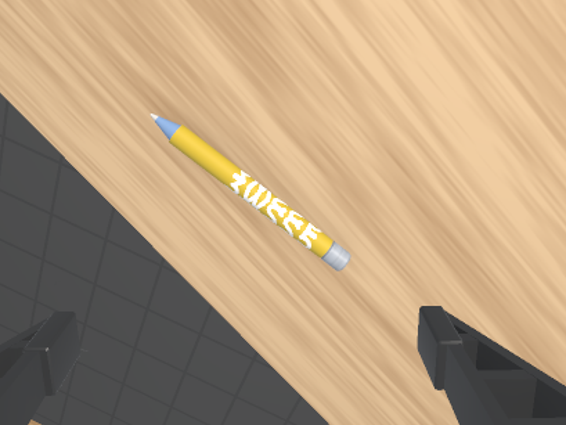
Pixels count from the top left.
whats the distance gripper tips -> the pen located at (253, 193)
11.2 centimeters.
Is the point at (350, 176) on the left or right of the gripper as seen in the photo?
Right.
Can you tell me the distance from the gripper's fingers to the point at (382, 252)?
12.9 centimeters.
